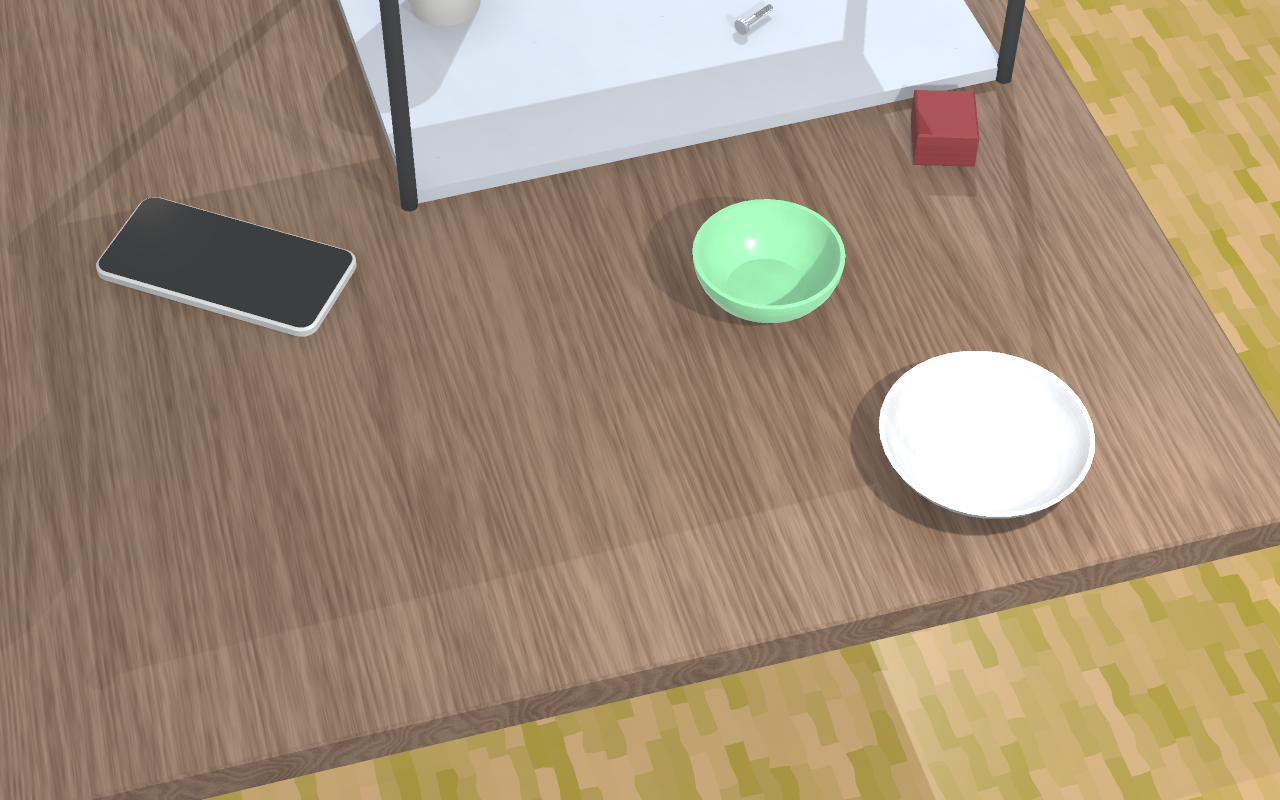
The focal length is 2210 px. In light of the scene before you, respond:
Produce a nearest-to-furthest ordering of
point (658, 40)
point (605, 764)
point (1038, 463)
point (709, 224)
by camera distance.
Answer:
point (1038, 463)
point (709, 224)
point (658, 40)
point (605, 764)

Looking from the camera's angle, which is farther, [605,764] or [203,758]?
[605,764]

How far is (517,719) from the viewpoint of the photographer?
1259 mm

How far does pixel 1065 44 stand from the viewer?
8.291 feet

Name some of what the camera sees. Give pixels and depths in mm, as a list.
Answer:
- bolt (745,24): 1585 mm
- block (944,128): 1506 mm

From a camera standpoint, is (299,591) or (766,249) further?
(766,249)

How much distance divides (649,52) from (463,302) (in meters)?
0.263

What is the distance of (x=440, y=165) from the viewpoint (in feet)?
4.933

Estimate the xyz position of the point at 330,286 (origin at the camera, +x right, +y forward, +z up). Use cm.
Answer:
(-20.1, 143.5, 7.4)

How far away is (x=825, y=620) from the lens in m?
1.278

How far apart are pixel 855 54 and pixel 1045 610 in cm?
65.7

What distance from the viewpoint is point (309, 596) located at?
1286mm

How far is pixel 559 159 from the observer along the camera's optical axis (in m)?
1.508

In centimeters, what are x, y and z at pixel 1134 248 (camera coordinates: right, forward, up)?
(33.0, 147.4, 10.1)

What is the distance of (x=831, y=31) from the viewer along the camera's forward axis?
5.238ft

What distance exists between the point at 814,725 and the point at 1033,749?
19.1 centimetres

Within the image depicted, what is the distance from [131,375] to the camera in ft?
4.578

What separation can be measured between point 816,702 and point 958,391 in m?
0.639
